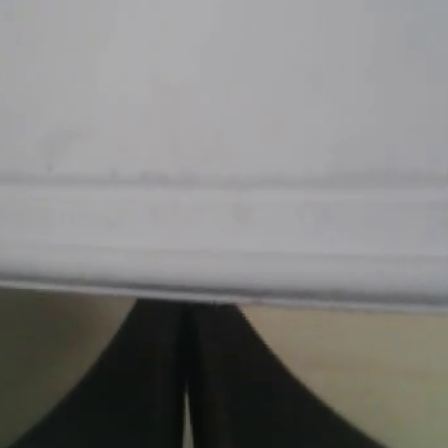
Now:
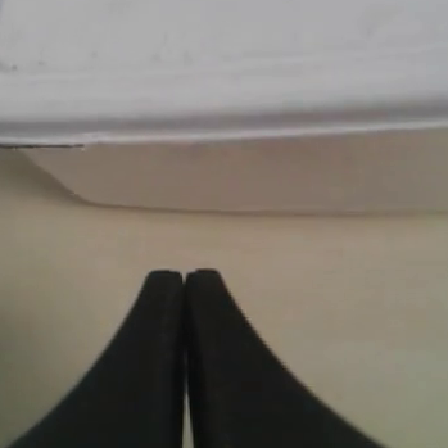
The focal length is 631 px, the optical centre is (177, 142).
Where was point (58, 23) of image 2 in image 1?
out of view
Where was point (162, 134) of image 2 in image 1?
out of view
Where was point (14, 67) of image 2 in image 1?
out of view
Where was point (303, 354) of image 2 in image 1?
out of view
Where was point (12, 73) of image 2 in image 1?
out of view
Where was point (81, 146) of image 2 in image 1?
out of view
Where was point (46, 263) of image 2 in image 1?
out of view
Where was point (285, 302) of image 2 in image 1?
out of view
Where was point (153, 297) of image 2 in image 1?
on the gripper
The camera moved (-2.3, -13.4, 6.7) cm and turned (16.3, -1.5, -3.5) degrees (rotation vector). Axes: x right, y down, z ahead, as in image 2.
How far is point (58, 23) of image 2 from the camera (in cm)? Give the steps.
In image 1: out of view, so can't triangulate
Depth: about 15.5 cm
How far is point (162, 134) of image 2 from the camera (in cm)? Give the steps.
In image 1: out of view, so can't triangulate
Depth: about 13.5 cm
